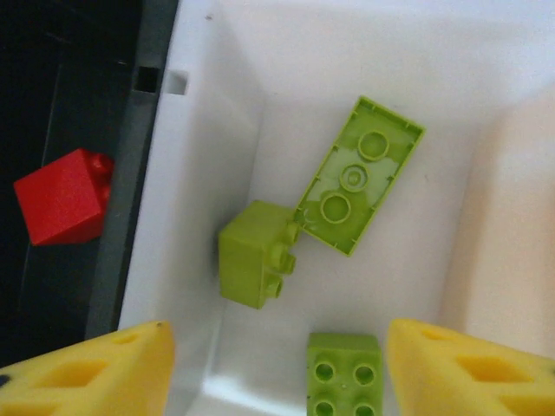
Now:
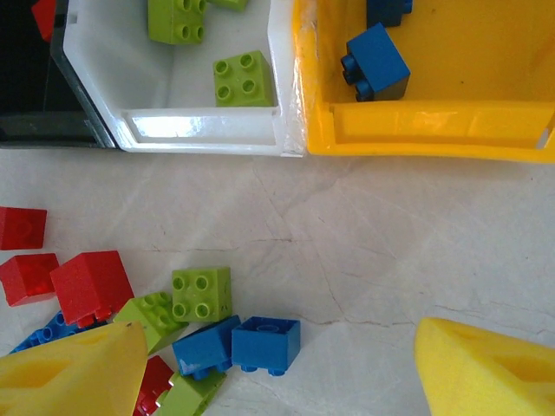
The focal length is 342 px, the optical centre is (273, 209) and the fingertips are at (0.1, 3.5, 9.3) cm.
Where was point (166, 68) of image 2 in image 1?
[220, 312]
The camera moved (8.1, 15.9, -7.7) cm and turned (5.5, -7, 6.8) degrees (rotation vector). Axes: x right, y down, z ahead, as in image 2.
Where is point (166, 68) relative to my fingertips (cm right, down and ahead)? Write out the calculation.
In image 1: (220, 312)
Lens distortion: small
With the camera's turn undone = (220, 312) rotated by (-5.5, 7, -6.8) degrees = (276, 351)
Disparity in y = 351 - 68 = 283 px
Pixels from centre = 351 - 209 = 142 px
Depth = (focal length × move down - pixels from centre × move ahead) / disparity = (342 × 15.9 - 142 × (-7.7)) / 283 = (5437.8 - (-1093.4)) / 283 = 6531.2 / 283 = 23.1 cm
Right of the camera = (x - centre x) × depth / focal length = (166 - 273) × 23.1 / 342 = -7.2 cm
Down from the camera = (y - centre y) × depth / focal length = (68 - 209) × 23.1 / 342 = -9.5 cm
From the fingertips = (right, down, depth) - fingertips = (-7.2, -9.5, 23.1) - (0.1, 3.5, 9.3) = (-7.3, -13.0, 13.8) cm
Is that point where the fingertips would close? no
